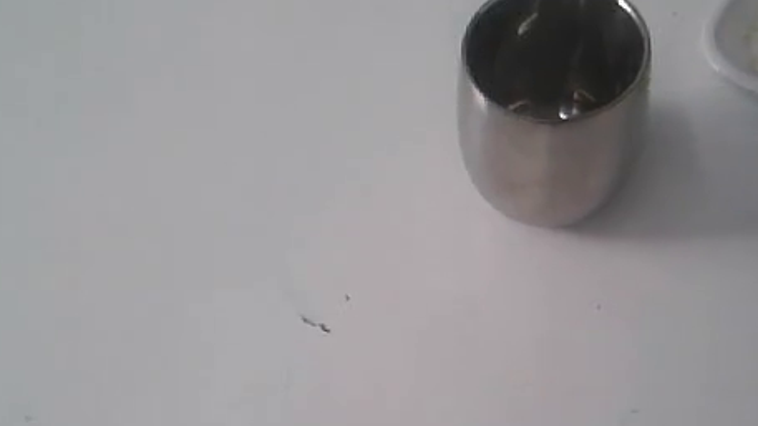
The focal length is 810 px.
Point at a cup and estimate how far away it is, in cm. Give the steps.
Pixel: (558, 48)
Endpoints: (458, 94), (646, 108)
Apparent span = √((646 − 458)² + (108 − 94)²) = 189 px
True span ≈ 7.0 cm
Distance = focal length × true span / apparent span = 810 × 7.0 / 189 = 30.0 cm
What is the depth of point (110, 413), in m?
0.32
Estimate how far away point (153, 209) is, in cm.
37.2
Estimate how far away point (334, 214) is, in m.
0.36
